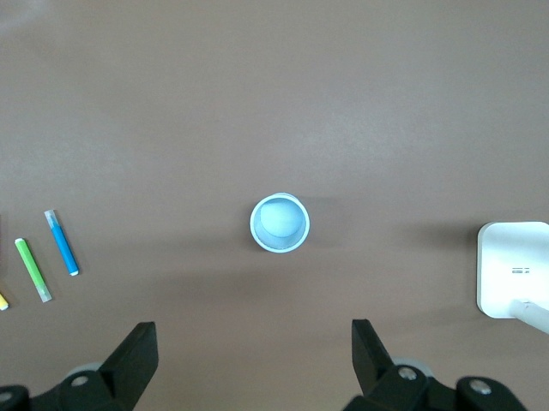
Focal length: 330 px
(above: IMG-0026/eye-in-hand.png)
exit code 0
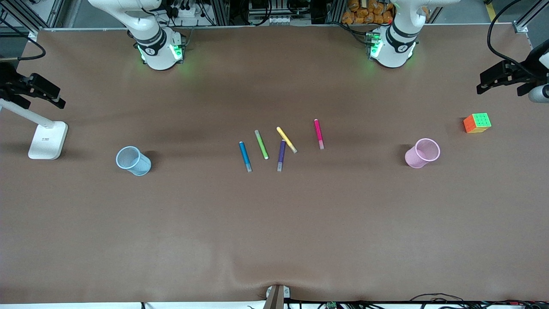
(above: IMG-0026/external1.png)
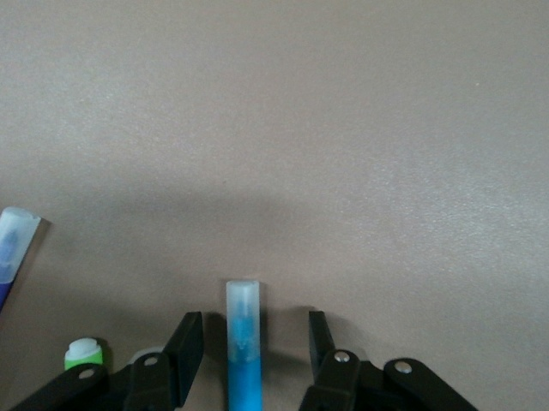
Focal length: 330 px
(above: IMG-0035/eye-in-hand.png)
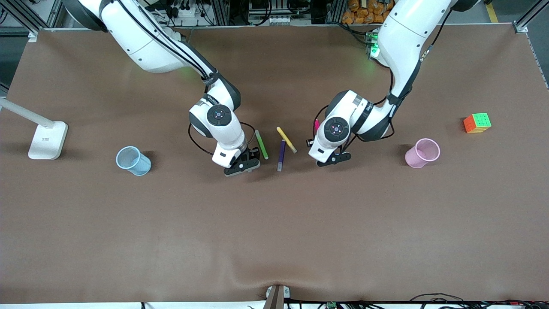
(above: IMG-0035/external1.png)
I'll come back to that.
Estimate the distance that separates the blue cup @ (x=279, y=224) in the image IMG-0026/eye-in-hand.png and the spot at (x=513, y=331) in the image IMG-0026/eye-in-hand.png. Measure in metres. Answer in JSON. {"answer_m": 0.460}
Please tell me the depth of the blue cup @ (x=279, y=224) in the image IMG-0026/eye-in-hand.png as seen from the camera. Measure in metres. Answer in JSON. {"answer_m": 0.584}
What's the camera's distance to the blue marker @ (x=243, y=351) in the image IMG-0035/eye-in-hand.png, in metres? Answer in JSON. {"answer_m": 0.146}
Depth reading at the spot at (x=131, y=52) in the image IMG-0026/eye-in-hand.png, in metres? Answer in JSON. {"answer_m": 0.592}
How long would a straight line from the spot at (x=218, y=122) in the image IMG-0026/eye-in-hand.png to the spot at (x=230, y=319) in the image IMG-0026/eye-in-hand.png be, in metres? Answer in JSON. {"answer_m": 0.362}
